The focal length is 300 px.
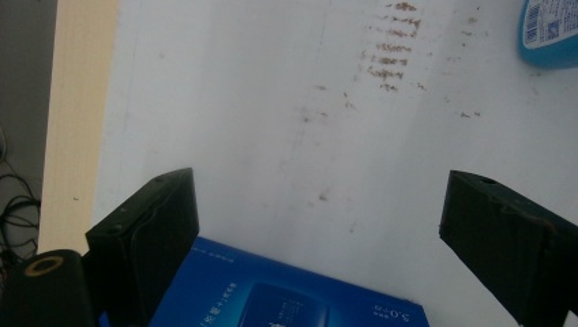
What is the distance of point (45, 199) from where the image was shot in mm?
370

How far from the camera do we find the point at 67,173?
0.36m

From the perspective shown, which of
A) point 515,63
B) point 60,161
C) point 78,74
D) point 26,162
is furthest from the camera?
point 26,162

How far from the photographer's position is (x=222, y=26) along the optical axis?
0.901 ft

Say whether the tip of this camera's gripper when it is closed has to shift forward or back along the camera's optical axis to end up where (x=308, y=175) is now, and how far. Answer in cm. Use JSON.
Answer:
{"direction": "forward", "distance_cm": 17.0}

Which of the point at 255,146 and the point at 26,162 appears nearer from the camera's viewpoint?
the point at 255,146

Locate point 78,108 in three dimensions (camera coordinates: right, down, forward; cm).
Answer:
(-24.1, -6.4, 33.5)

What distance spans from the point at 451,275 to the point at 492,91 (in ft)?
0.56

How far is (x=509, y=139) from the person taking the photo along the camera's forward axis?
0.25m

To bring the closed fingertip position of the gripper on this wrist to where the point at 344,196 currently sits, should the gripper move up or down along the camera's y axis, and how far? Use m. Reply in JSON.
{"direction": "down", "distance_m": 0.024}

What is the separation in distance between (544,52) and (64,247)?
0.54 meters

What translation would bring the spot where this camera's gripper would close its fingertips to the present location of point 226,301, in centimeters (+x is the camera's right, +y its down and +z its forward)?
(-5.7, 9.8, 11.2)

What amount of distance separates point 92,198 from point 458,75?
0.41m

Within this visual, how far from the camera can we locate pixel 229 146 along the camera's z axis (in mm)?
293

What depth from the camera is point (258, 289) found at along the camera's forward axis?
9.70 inches

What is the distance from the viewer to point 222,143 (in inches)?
11.57

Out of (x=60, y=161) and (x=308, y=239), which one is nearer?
(x=308, y=239)

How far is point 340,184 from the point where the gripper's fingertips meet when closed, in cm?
17.1

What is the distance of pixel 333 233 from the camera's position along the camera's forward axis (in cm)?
28.9

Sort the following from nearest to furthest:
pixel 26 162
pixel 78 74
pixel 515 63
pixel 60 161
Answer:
pixel 515 63 → pixel 78 74 → pixel 60 161 → pixel 26 162

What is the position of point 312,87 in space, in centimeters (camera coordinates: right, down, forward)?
(2.1, -6.9, 26.9)

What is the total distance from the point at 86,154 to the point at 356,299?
33.6cm

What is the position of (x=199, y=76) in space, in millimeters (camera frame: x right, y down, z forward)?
(-87, -85, 287)

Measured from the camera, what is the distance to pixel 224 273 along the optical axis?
260mm

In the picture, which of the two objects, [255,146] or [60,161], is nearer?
[255,146]

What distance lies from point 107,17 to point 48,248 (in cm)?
30.4

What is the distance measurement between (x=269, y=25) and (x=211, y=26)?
55mm
